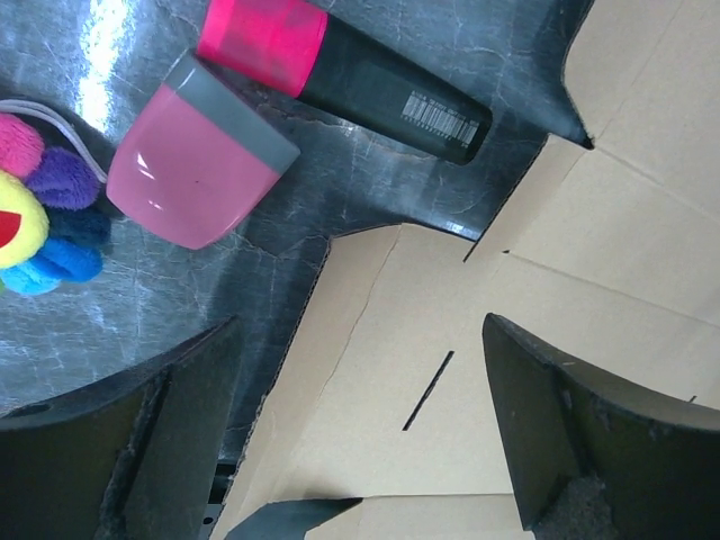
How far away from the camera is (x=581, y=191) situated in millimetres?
211

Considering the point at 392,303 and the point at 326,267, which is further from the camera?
the point at 392,303

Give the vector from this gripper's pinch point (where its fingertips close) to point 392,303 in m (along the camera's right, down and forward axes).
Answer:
(0.014, -0.004, 0.060)

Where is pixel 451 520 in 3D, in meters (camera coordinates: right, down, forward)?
(0.066, 0.191, 0.336)

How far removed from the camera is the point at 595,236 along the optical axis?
230 millimetres

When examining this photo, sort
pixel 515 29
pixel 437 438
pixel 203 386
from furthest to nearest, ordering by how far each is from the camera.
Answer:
pixel 437 438
pixel 515 29
pixel 203 386

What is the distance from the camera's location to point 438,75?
16.4cm

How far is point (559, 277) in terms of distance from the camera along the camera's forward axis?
0.237 m

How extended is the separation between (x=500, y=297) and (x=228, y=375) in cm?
14.9

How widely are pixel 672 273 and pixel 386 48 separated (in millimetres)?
229

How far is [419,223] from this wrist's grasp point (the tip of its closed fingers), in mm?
65

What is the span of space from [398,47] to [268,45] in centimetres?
5.0

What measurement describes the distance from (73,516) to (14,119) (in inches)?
4.21

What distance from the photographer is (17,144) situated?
0.119 metres

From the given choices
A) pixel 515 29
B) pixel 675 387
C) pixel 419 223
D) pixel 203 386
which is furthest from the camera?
pixel 675 387

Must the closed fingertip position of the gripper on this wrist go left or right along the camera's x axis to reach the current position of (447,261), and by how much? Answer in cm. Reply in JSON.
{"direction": "right", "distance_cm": 3.9}

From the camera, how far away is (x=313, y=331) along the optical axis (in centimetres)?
20.4

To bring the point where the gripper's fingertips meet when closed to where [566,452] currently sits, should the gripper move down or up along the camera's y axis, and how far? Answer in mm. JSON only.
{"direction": "down", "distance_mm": 17}

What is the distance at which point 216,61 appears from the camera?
0.130 meters

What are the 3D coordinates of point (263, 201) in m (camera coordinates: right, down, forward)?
(-0.039, -0.027, 0.168)

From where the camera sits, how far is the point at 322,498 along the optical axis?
26.9 cm

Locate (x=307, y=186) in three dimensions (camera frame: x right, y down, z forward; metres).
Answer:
(-0.023, -0.033, 0.170)

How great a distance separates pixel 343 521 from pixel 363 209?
0.198 metres

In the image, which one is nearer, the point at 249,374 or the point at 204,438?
the point at 204,438

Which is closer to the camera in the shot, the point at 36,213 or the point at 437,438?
the point at 36,213

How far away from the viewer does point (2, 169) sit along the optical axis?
4.82 inches

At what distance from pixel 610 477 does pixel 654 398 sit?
19mm
